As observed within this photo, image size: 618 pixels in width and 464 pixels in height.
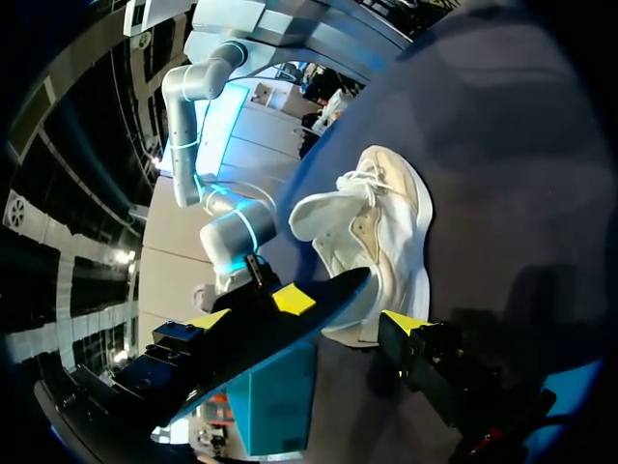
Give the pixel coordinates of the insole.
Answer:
(262, 333)

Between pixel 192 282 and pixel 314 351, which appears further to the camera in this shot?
pixel 192 282

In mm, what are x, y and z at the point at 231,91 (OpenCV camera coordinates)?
(-754, -1447, 1549)

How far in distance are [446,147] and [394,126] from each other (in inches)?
5.47

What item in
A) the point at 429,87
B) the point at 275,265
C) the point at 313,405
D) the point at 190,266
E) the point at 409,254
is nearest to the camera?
the point at 409,254

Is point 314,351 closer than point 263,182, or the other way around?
point 314,351

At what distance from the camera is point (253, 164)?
7.805 feet

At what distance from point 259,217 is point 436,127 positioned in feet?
1.23

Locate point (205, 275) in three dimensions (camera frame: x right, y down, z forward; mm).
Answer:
(-1135, 423, 2050)

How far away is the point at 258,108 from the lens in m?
2.57

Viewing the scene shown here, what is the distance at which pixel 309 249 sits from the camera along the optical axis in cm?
53.8

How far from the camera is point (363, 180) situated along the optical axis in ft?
0.76

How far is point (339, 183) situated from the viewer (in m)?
0.26

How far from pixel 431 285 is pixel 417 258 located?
40 mm

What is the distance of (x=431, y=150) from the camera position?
0.783ft

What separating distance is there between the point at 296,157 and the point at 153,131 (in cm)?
565.4

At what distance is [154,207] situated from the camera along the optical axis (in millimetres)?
1757

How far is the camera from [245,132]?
2.36 meters
